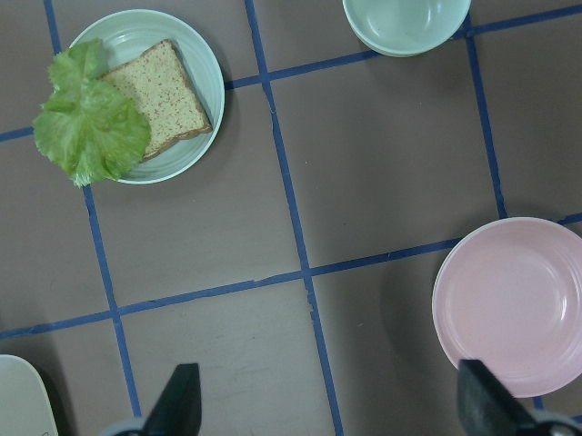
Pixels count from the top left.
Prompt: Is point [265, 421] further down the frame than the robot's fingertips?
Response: yes

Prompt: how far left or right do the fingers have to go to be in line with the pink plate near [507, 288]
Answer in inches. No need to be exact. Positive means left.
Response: -9

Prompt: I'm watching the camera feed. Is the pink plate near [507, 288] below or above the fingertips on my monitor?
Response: above

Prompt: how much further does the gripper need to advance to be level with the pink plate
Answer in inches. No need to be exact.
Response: 13

